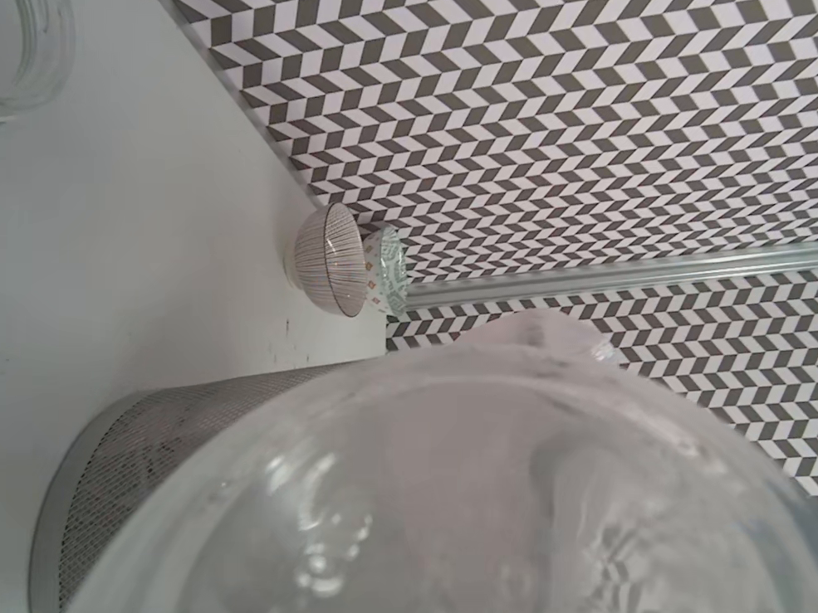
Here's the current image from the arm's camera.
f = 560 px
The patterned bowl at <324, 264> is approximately 3.3 inches in width.
